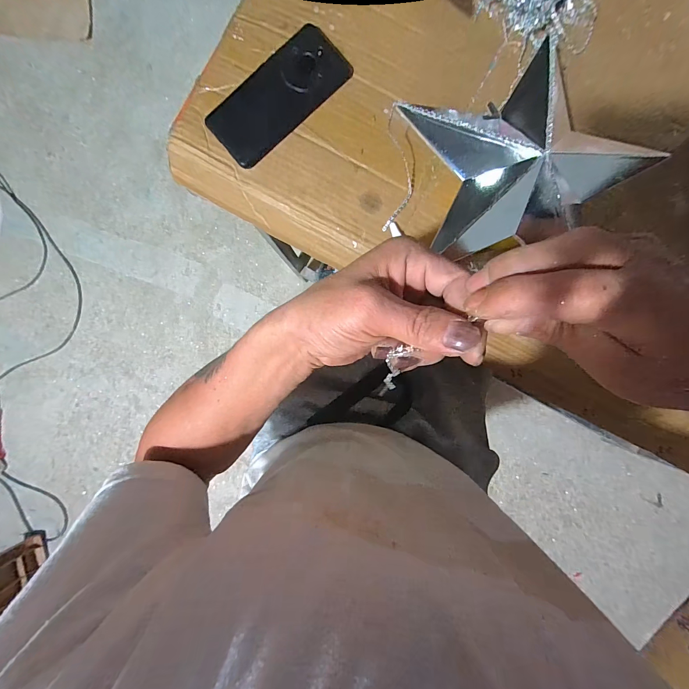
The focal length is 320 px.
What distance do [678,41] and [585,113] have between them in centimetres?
13.1

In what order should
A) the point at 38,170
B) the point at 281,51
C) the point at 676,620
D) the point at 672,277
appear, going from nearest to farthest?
1. the point at 672,277
2. the point at 281,51
3. the point at 676,620
4. the point at 38,170

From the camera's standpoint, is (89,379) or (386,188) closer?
(386,188)

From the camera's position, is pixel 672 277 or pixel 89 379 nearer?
pixel 672 277

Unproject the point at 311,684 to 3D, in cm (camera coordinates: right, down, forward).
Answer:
(-1.4, 14.6, 14.0)

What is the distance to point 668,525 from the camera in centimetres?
108.3

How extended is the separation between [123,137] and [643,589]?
7.767 feet

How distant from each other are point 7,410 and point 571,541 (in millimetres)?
2091

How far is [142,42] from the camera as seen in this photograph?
116.0cm

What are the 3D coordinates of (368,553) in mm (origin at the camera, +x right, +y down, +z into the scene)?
(15, 132, 205)

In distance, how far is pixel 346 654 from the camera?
0.488ft

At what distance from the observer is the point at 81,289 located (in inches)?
47.75

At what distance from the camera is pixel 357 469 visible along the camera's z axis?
322 millimetres

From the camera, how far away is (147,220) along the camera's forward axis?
1.190m

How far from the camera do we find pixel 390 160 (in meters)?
0.377

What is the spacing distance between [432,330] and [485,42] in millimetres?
415

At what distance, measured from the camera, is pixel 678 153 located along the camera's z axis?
0.368 meters

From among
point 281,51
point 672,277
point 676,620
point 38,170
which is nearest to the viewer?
point 672,277

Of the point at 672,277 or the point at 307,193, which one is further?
the point at 307,193

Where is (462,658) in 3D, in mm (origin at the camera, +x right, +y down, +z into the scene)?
(58, 154, 159)

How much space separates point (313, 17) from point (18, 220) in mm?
1471

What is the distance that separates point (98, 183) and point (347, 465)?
1450mm

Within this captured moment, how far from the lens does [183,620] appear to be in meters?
0.164
